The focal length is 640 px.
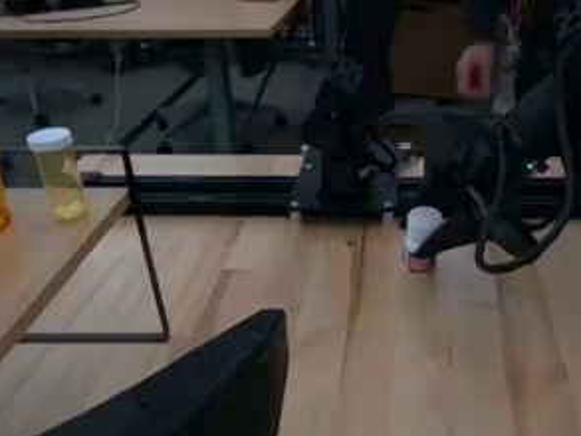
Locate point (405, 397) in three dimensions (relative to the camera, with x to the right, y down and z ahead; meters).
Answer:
(0.092, 0.143, 0.500)

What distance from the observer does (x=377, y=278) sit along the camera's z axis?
25.75 inches

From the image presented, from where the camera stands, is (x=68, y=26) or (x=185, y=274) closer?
(x=185, y=274)

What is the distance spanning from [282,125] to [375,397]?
2856mm

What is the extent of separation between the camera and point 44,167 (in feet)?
1.529

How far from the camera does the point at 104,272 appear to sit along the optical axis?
28.02 inches

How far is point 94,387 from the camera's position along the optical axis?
21.67 inches

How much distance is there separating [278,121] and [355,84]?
270.5cm

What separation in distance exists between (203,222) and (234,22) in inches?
64.63

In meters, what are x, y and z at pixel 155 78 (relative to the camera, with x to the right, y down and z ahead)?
(-0.742, -0.792, 3.836)

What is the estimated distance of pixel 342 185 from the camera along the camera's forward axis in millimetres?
769

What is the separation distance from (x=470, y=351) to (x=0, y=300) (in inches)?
13.98

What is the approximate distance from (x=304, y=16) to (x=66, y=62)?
177.4cm

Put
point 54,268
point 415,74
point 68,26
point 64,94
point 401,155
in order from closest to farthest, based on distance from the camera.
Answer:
point 54,268 → point 401,155 → point 68,26 → point 415,74 → point 64,94

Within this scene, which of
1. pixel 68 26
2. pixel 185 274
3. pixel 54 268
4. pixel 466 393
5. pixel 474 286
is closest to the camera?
pixel 54 268

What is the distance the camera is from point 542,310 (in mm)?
579

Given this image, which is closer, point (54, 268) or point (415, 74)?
point (54, 268)

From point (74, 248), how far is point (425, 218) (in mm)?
316

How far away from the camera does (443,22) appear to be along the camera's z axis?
2489 mm

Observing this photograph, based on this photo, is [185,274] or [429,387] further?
[185,274]

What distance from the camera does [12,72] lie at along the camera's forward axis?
4017mm

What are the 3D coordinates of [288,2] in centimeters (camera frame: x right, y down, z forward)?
(0.2, -84.0, 256.0)

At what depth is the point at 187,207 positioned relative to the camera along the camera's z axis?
819 millimetres
